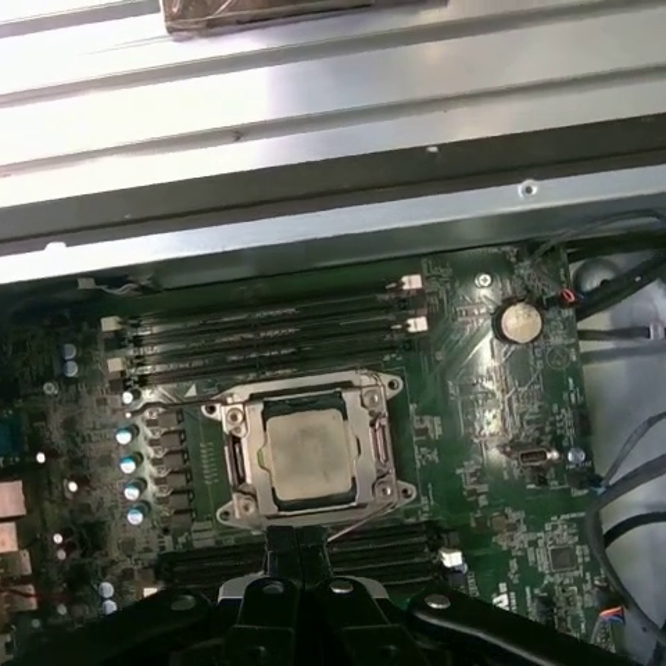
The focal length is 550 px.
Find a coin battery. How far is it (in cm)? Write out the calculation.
Location: (516, 322)
Edge pixels: (494, 322), (543, 322)
Size in pixels = 543 − 494 = 49 px
Physical size ≈ 2.4 cm
Distance = focal length × physical size / size in pixels = 550 × 2.4 / 49 = 26.9 cm
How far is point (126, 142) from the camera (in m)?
0.308
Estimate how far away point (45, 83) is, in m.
0.309
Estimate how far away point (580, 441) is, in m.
0.277
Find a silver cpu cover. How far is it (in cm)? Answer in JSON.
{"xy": [239, 453], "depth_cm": 27.9}
